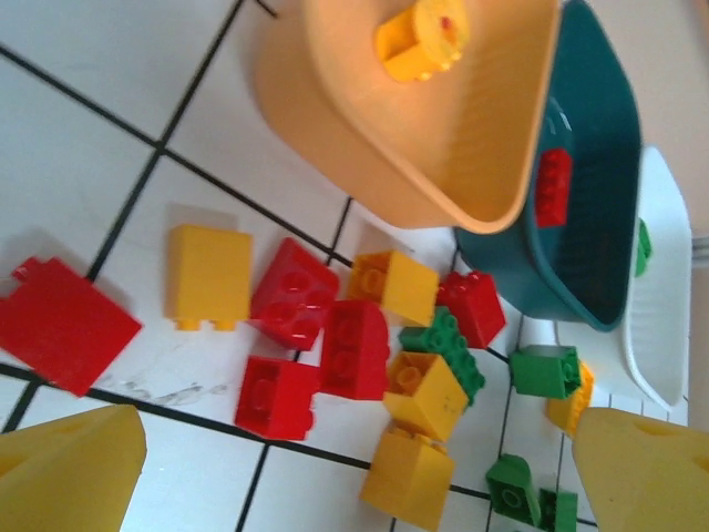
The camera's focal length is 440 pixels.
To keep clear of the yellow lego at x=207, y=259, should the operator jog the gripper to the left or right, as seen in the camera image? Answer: right
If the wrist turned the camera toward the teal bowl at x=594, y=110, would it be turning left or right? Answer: right
